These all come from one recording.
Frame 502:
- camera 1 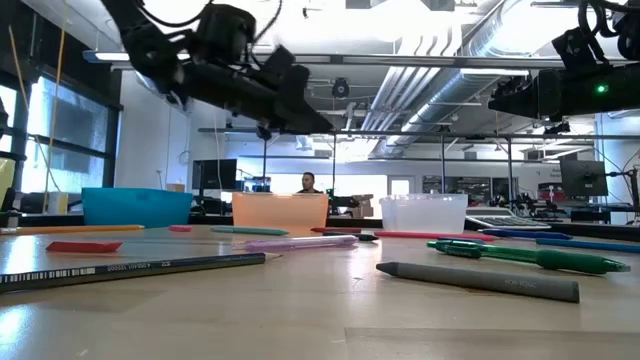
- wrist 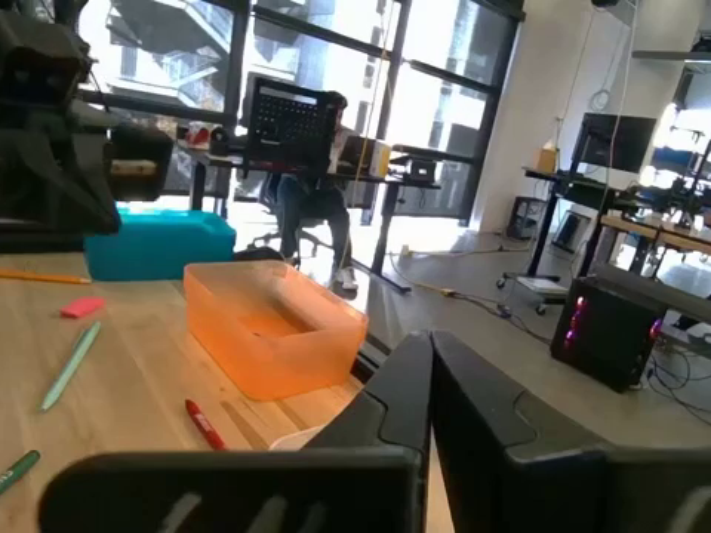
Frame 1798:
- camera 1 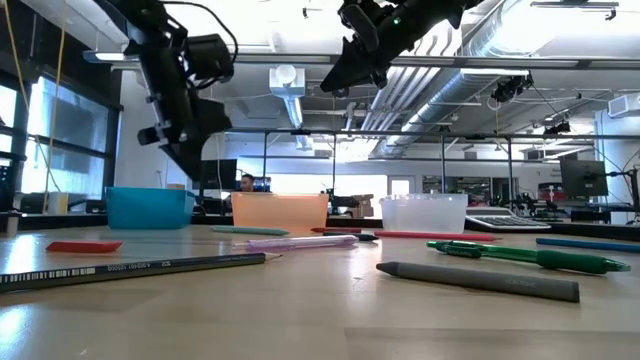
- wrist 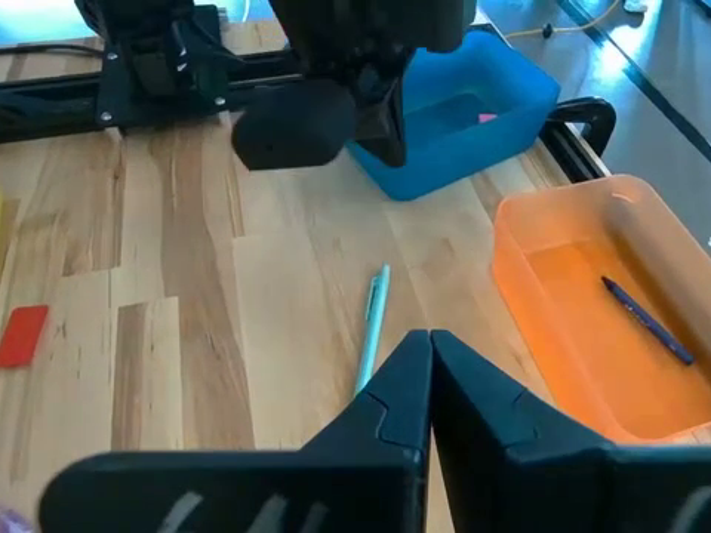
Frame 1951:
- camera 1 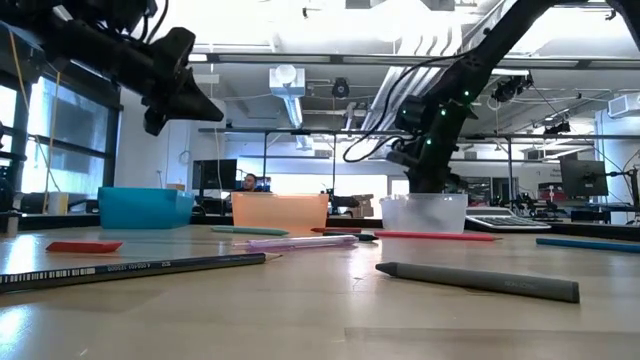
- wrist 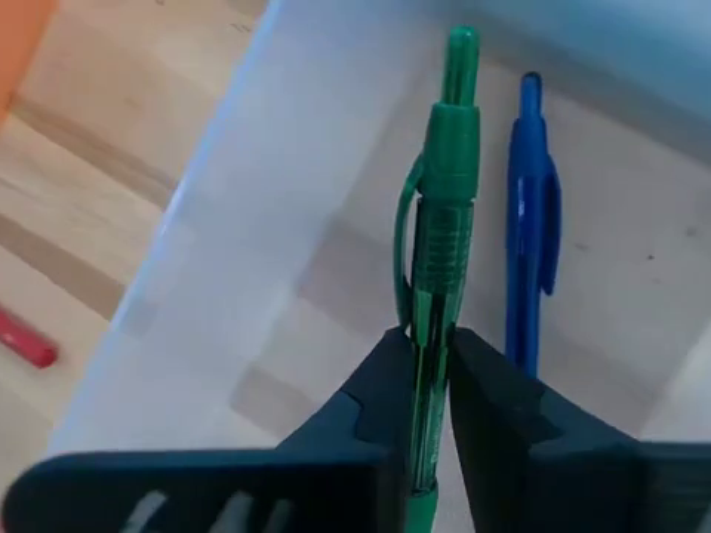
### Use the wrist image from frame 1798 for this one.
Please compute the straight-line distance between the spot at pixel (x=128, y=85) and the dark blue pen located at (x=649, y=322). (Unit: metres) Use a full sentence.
The 3D distance between the spot at pixel (x=128, y=85) and the dark blue pen located at (x=649, y=322) comes to 0.52 meters.

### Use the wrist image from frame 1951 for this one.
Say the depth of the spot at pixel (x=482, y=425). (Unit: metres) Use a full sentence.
The spot at pixel (x=482, y=425) appears at a camera distance of 0.07 meters.

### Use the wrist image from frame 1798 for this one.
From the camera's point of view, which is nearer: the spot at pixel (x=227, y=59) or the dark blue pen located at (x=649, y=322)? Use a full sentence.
Between the spot at pixel (x=227, y=59) and the dark blue pen located at (x=649, y=322), the one that comes first in depth is the dark blue pen located at (x=649, y=322).

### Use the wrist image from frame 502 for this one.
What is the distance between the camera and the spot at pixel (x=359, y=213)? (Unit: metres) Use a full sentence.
From the lens, the spot at pixel (x=359, y=213) is about 4.36 meters away.

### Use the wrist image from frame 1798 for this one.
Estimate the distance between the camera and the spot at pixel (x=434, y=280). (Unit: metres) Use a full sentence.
From the lens, the spot at pixel (x=434, y=280) is about 0.39 meters away.

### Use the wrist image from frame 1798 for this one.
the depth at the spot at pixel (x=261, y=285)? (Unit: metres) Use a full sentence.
The estimated depth of the spot at pixel (x=261, y=285) from the camera is 0.39 meters.

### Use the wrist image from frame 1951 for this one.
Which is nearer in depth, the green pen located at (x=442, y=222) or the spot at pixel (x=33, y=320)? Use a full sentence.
Of the green pen located at (x=442, y=222) and the spot at pixel (x=33, y=320), the shallower in depth is the green pen located at (x=442, y=222).

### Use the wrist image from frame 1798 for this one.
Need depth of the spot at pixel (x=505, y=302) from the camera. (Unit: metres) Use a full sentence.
Along the camera's viewing axis, the spot at pixel (x=505, y=302) is 0.37 meters out.

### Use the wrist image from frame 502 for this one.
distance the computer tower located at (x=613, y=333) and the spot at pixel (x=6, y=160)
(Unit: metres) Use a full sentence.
The computer tower located at (x=613, y=333) and the spot at pixel (x=6, y=160) sit about 2.76 meters from each other.

